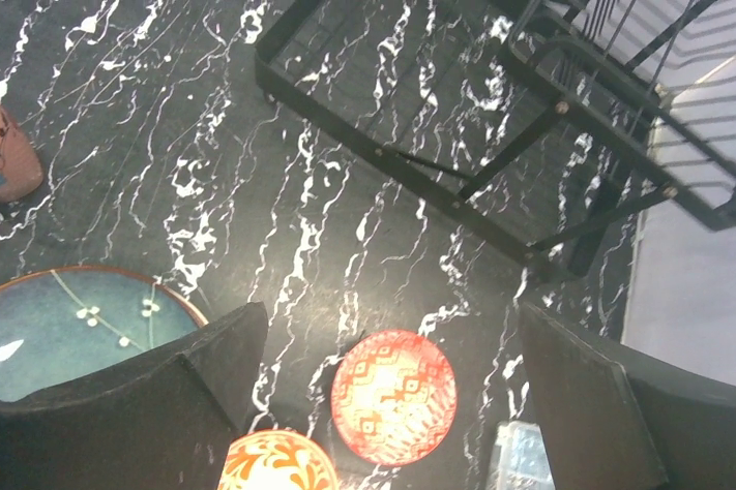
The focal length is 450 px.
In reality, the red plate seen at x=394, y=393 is 11.7 centimetres wide.
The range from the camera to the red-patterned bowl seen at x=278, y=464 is 40.7 centimetres.
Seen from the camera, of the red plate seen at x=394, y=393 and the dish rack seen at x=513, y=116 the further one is the dish rack.
